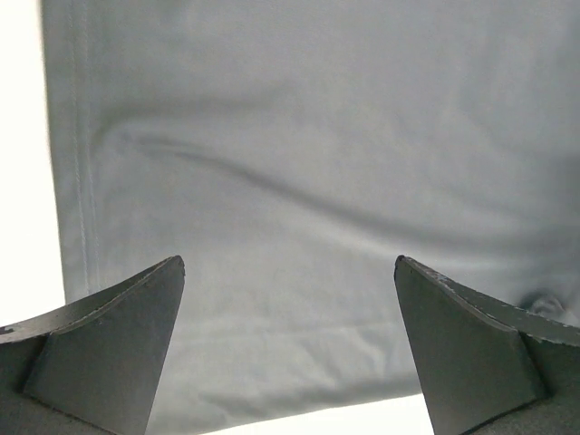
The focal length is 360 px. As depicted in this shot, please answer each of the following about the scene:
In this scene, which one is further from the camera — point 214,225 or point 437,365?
point 214,225

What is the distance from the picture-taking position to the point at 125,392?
9.9 centimetres

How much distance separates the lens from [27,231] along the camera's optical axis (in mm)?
204

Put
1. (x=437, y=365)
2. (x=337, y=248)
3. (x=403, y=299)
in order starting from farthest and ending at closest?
(x=337, y=248)
(x=403, y=299)
(x=437, y=365)

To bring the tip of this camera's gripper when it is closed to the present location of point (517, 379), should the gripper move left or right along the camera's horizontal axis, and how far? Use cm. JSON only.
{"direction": "right", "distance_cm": 4.6}

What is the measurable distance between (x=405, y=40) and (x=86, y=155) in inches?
8.40

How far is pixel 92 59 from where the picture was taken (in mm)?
188

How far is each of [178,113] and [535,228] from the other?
30.3 cm

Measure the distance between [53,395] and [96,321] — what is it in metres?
0.018

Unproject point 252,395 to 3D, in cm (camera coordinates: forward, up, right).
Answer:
(29.1, -13.9, -3.0)

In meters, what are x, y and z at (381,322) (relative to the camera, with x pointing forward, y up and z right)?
(0.306, -0.083, 0.079)

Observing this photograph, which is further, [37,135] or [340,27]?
[340,27]

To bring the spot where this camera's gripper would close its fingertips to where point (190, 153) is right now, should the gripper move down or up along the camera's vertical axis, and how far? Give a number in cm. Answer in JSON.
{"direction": "up", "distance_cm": 6.1}

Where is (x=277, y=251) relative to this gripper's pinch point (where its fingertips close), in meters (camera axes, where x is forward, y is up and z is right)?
(0.111, -0.002, -0.007)

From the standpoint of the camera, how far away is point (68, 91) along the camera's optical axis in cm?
18.9

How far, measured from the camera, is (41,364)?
0.216 feet

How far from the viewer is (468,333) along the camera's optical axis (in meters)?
0.088

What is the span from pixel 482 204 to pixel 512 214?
0.031 m

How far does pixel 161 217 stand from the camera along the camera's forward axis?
22.7 centimetres

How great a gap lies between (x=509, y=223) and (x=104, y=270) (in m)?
0.316

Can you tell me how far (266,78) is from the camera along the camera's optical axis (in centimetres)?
21.9

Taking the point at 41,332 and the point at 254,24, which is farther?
the point at 254,24

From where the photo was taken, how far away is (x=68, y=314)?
0.283 feet

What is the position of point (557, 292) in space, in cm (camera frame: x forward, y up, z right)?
(34.2, -6.5, 26.1)

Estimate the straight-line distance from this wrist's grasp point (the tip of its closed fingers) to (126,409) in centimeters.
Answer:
7.5

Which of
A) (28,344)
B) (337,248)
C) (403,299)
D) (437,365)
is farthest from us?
(337,248)

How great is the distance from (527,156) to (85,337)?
32.3cm
